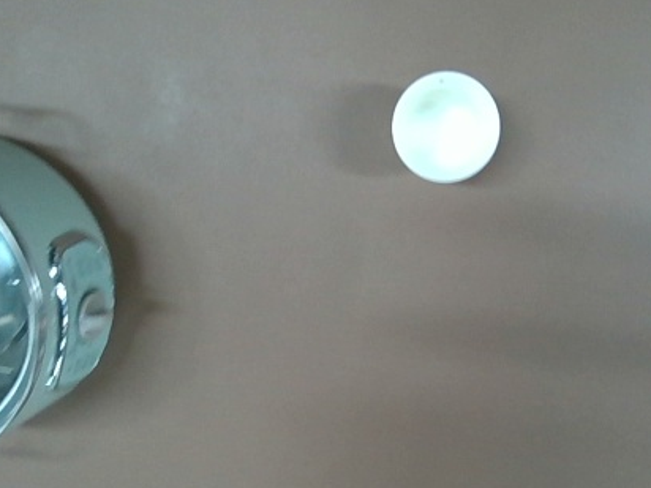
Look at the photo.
<question>The spot @ 446,127 to pixel 127,322, how far? [centimetres]</question>
<answer>33.2</answer>
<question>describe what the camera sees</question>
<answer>A plain brownish surface seen from above with a small white round object toward the upper right. At the left edge, partly cut off, is a greenish-grey rounded appliance-like object with a shiny metallic handle or latch. Soft shadows fall around both, and the rest of the surface is empty.</answer>
<question>I'd like the distance from the camera to pixel 122,318. [centimetres]</question>
<answer>56.8</answer>
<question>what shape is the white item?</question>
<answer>Round, a circle from above.</answer>
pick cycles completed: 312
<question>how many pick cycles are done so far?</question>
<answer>312 pick cycles</answer>
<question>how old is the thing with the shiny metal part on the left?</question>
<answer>I can't tell its age from a photo.</answer>
<question>I'm trying to figure out if the spot @ 446,127 or pixel 127,322 is closer to the camera. Which?</question>
<answer>spot @ 446,127</answer>
